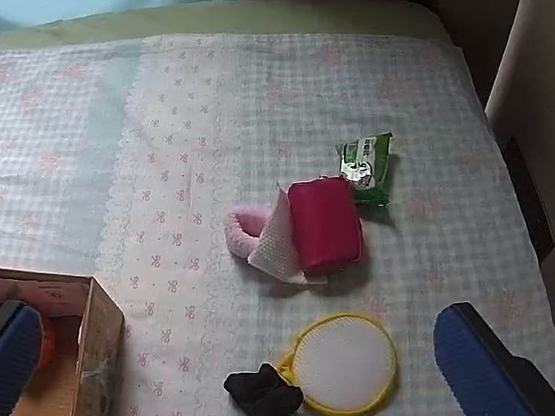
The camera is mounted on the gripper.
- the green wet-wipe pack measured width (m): 0.058
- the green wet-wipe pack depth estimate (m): 0.547
